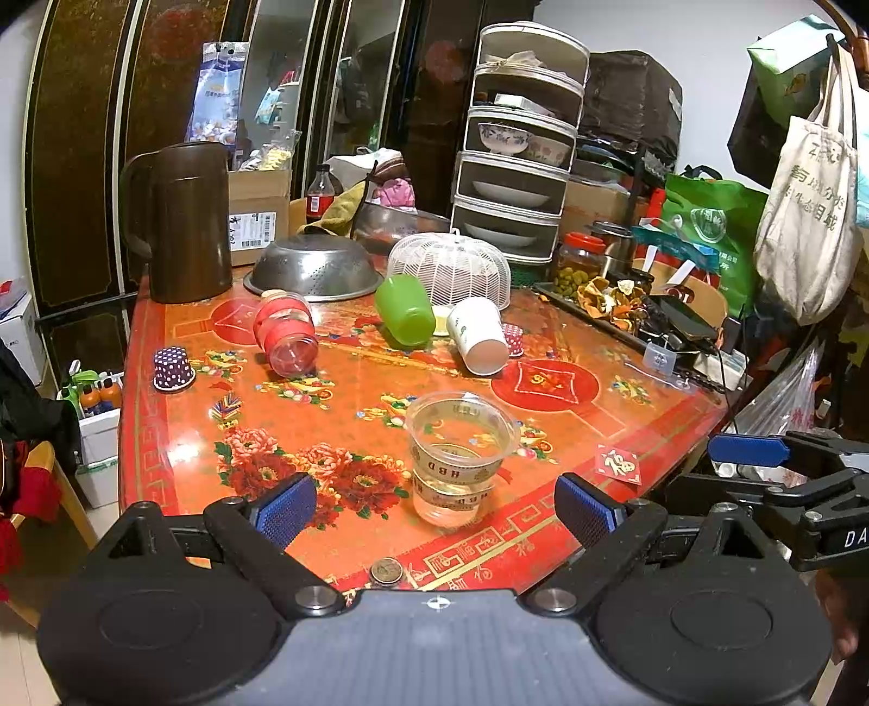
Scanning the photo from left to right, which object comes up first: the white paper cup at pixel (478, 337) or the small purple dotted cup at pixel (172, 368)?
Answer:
The small purple dotted cup
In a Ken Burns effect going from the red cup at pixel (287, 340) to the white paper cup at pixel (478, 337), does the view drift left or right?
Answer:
Right
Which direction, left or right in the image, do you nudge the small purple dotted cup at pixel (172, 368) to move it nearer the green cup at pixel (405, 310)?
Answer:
Right
